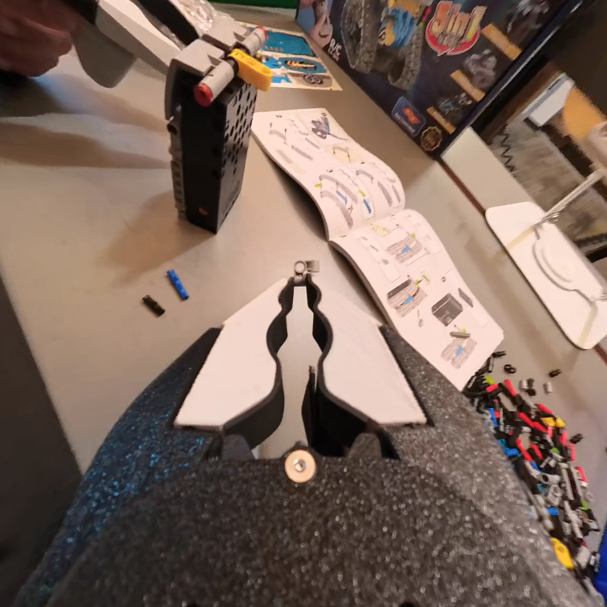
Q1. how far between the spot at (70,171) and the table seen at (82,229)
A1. approx. 0.054 m

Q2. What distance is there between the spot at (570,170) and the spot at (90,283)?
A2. approx. 4.010 m

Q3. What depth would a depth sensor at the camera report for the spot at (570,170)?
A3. approx. 2.613 m

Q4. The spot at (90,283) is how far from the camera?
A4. approx. 0.169 m

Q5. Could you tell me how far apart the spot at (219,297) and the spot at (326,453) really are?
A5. approx. 0.136 m

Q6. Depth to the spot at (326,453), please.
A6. approx. 0.174 m

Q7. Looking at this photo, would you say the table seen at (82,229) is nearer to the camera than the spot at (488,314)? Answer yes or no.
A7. yes

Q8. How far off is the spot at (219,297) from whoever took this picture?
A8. approx. 0.196 m

